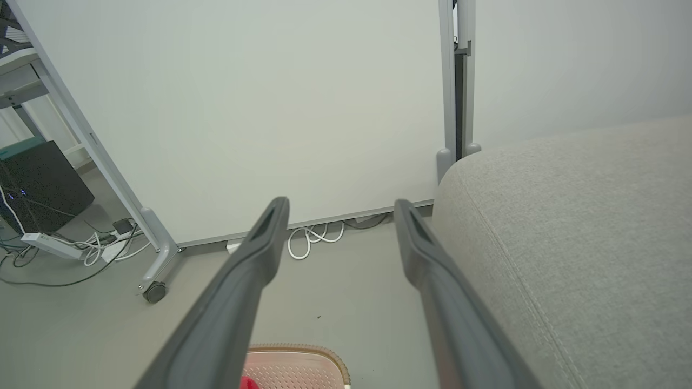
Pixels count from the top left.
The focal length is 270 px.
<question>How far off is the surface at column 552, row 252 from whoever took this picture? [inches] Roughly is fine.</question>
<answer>10 in</answer>
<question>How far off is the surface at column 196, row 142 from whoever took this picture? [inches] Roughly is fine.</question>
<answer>29 in</answer>
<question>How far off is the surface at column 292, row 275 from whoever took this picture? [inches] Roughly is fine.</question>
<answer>31 in</answer>
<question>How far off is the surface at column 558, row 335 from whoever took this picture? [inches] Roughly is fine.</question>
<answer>8 in</answer>
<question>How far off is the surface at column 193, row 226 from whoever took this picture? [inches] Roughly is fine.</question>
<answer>35 in</answer>
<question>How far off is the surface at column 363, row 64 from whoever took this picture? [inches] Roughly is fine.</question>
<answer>24 in</answer>
